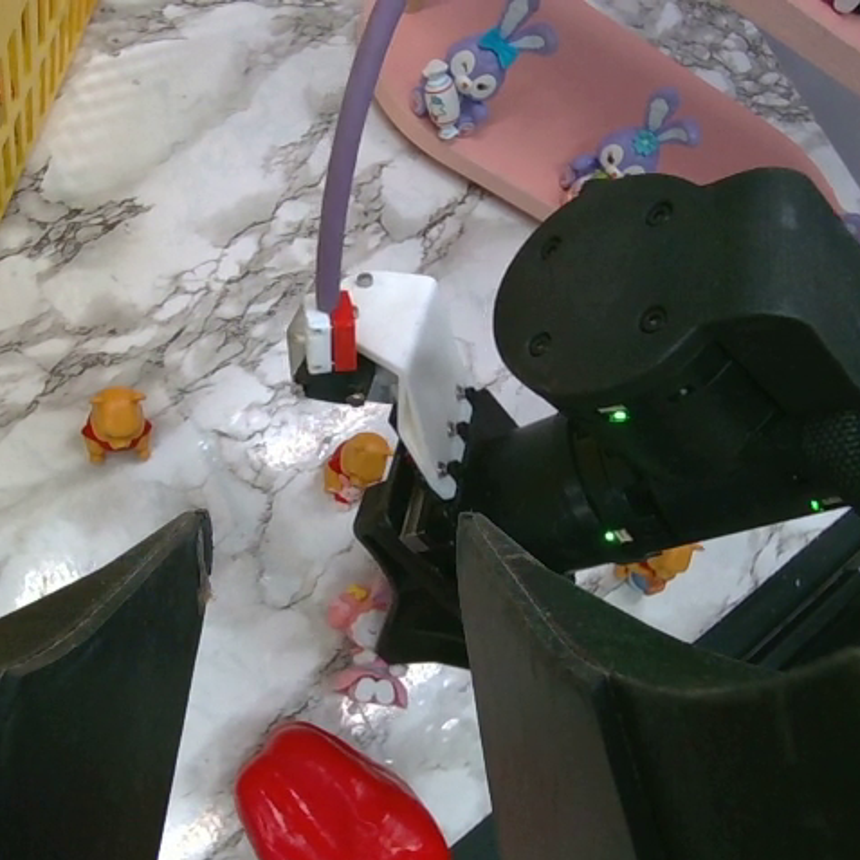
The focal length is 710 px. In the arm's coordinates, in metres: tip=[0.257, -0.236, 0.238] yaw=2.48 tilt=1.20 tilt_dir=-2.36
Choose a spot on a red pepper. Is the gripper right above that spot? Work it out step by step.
Red pepper: pixel (318, 803)
Going straight down, the gripper lands at: (213, 606)
Gap right in the image ≈ 0.042 m
Gap up in the image ≈ -0.083 m
Image right, in the arm's axes = (cos(yaw), sin(yaw)) = (cos(2.48), sin(2.48)) = (-0.789, 0.614)
Image up, in the arm's axes = (-sin(yaw), cos(yaw)) = (-0.614, -0.789)
Move = gap right × image right + gap up × image up = 0.042 × (-0.789, 0.614) + (-0.083) × (-0.614, -0.789) = (0.018, 0.091) m
Target = tip + move = (0.257, -0.236) + (0.018, 0.091) = (0.275, -0.145) m
Length of the move = √(0.018² + 0.091²) = 0.093 m
Lined up (within 0.02 m)? 0.093 ≥ 0.02, so no
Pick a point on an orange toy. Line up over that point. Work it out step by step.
Orange toy: pixel (118, 428)
Going straight down, the gripper lands at: (213, 606)
Gap right in the image ≈ -0.052 m
Gap up in the image ≈ 0.073 m
Image right, in the arm's axes = (cos(yaw), sin(yaw)) = (cos(2.48), sin(2.48)) = (-0.789, 0.614)
Image up, in the arm's axes = (-sin(yaw), cos(yaw)) = (-0.614, -0.789)
Move = gap right × image right + gap up × image up = -0.052 × (-0.789, 0.614) + 0.073 × (-0.614, -0.789) = (-0.004, -0.090) m
Target = tip + move = (0.257, -0.236) + (-0.004, -0.090) = (0.253, -0.326) m
Length of the move = √((-0.004)² + (-0.090)²) = 0.090 m
Lined up before moving (within 0.02 m)? 0.090 ≥ 0.02, so no
